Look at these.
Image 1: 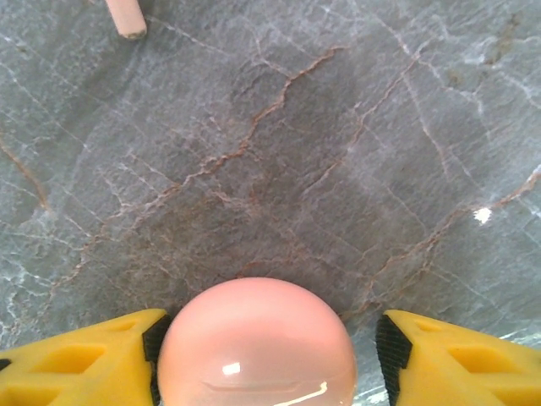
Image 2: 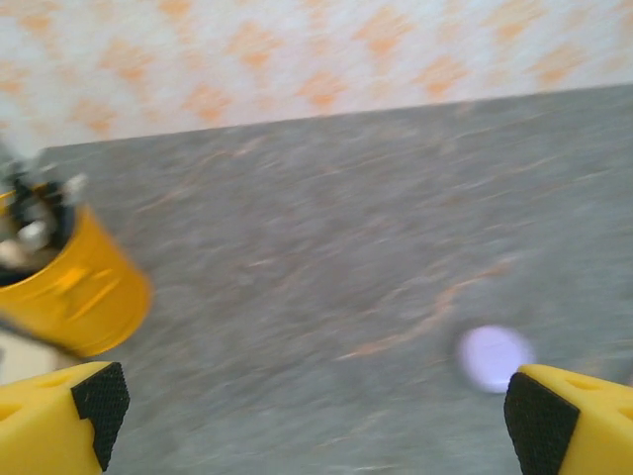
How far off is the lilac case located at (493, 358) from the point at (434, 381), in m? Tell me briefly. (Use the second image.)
Looks like 0.046 meters.
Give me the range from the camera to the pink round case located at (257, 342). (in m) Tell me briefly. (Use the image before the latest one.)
That's 0.075 meters.
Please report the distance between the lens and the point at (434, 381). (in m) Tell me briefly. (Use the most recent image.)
Maybe 0.295 meters.
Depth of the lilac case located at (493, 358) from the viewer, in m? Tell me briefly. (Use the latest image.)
0.283 meters from the camera.
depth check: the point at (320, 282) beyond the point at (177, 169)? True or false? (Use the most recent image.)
false
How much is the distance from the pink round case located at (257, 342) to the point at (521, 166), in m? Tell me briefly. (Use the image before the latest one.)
Just about 0.075 meters.
